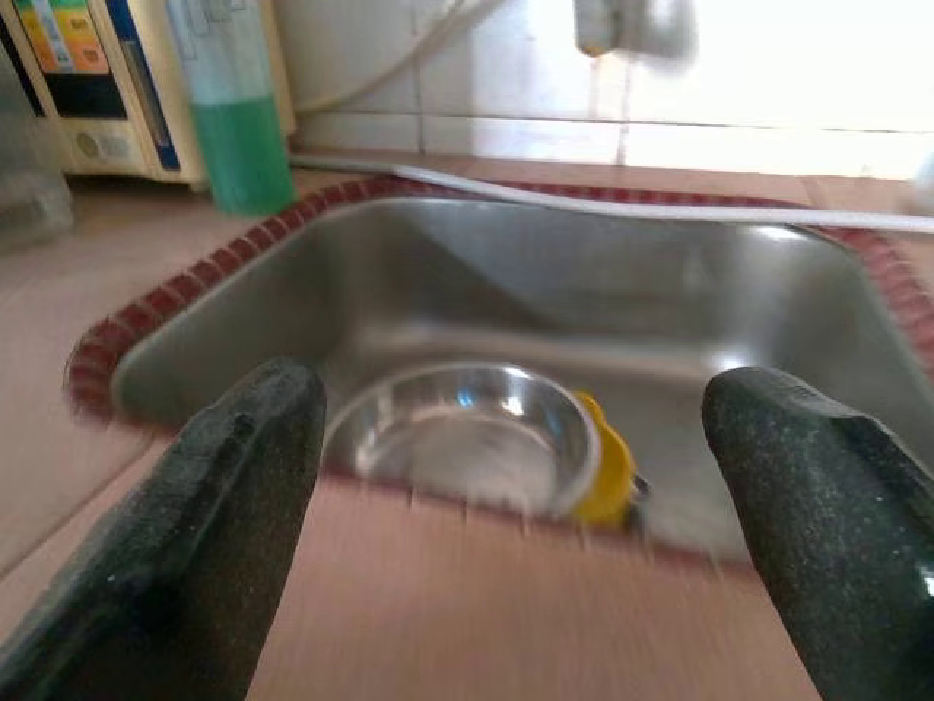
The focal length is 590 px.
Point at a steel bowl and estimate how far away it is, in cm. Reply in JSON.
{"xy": [491, 434], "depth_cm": 39.3}
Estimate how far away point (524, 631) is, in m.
0.16
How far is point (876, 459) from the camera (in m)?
0.07
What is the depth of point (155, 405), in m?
0.32
